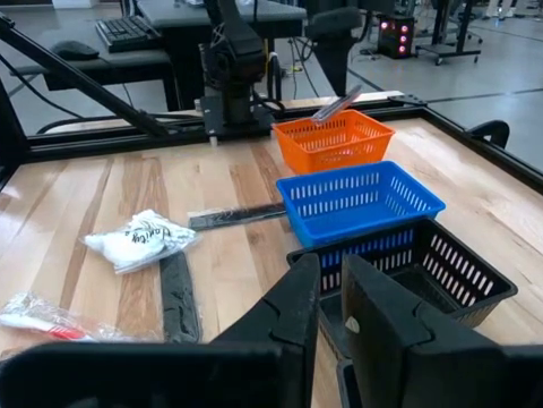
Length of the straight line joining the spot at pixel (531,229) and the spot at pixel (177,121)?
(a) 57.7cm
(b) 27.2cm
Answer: a
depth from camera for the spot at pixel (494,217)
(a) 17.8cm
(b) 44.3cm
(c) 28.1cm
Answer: b
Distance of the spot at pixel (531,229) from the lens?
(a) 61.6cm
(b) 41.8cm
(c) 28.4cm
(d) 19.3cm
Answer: b
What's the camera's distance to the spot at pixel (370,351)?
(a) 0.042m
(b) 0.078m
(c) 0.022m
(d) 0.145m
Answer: b
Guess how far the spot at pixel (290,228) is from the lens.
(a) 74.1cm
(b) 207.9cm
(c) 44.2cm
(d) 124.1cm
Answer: c
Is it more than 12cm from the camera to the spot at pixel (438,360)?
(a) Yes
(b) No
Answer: b
